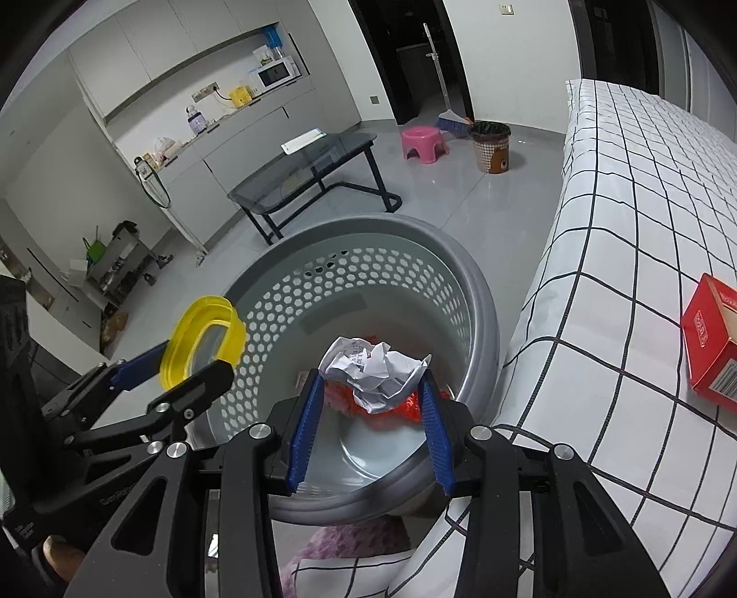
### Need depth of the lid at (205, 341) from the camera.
Close to 17.7 cm.

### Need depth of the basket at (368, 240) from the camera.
Close to 27.4 cm.

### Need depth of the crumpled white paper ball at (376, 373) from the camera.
Close to 10.9 cm.

